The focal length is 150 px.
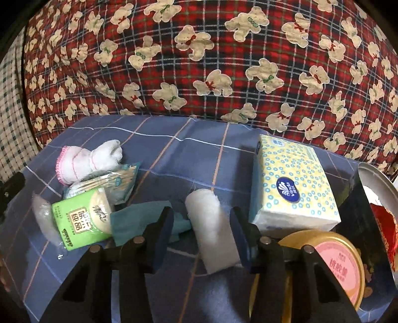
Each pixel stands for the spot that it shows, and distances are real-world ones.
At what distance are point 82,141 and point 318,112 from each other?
525 mm

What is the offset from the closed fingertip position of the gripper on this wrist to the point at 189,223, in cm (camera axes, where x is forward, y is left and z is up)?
(1.0, 1.2, -1.3)

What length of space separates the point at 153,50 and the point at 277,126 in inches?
12.09

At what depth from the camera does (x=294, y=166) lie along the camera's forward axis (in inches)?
5.63

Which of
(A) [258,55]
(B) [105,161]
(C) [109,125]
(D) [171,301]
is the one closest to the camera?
(D) [171,301]

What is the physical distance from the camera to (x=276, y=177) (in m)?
0.132

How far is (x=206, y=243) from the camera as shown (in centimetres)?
11.1

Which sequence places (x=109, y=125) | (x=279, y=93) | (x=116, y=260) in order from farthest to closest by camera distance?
(x=109, y=125) → (x=279, y=93) → (x=116, y=260)

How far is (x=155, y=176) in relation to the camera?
0.638 ft

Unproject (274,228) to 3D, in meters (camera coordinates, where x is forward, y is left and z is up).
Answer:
(0.125, -0.070, -0.054)

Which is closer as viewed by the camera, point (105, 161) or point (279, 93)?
point (105, 161)

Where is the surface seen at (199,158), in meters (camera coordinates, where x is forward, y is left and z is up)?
(0.226, 0.002, 0.018)

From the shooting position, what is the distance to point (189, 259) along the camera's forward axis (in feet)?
0.400

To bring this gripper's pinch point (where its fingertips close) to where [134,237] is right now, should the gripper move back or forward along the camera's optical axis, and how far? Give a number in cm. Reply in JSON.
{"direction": "back", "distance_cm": 5.5}

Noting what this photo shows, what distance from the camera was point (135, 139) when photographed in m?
0.259

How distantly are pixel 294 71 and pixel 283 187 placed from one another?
0.789ft

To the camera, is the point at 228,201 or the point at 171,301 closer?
the point at 171,301

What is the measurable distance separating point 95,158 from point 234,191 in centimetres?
18.1

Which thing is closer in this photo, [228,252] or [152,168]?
[228,252]

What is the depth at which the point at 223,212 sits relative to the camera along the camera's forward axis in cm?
13.1

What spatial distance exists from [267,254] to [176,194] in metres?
0.129

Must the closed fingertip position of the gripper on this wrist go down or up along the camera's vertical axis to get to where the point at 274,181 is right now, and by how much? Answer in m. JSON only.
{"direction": "up", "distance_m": 0.027}

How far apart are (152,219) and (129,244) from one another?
59 mm

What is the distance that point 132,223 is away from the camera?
0.116 metres

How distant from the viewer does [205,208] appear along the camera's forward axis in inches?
5.08

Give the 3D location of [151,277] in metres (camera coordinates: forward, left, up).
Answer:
(0.105, 0.043, -0.093)

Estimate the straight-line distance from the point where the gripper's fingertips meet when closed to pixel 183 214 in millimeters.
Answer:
34
